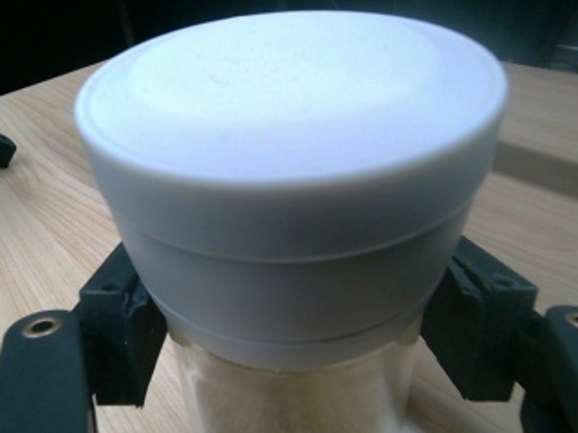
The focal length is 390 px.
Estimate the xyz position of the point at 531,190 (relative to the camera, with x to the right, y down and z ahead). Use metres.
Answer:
(0.132, -0.014, 0.226)

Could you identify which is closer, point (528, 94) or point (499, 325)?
point (499, 325)

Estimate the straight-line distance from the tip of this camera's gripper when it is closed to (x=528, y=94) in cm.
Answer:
29.7

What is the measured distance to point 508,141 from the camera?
0.873 ft

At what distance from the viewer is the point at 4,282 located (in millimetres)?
177

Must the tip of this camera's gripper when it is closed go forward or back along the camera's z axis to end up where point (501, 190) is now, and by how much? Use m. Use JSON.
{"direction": "forward", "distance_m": 0.114}

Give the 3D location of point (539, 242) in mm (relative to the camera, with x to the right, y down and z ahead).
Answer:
(117, 12, 196)

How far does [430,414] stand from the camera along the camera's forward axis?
135 mm

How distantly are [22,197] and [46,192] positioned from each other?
14 mm

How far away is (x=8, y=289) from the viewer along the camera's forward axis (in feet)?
0.57

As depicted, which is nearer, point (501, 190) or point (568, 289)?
point (568, 289)

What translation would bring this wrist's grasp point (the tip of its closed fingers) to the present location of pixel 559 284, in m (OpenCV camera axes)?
(0.115, 0.022, 0.064)

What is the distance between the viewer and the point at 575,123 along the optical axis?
28.2 cm

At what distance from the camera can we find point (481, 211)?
0.21 metres

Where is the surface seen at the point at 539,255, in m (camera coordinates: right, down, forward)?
(0.113, 0.018, 0.190)

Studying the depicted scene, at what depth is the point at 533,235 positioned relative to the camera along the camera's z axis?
0.653ft

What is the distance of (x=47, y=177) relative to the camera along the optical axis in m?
0.24

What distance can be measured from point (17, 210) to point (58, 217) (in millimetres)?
30

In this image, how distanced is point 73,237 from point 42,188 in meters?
0.06

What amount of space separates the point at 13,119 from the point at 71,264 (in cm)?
20.3

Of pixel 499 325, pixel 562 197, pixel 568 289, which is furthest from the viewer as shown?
pixel 562 197

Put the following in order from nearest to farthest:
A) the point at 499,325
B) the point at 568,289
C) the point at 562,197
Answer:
the point at 499,325
the point at 568,289
the point at 562,197

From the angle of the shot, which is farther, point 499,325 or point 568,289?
point 568,289

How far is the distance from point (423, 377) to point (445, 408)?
1.1cm

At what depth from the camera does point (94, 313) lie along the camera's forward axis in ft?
0.22

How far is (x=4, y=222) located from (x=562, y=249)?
289 mm
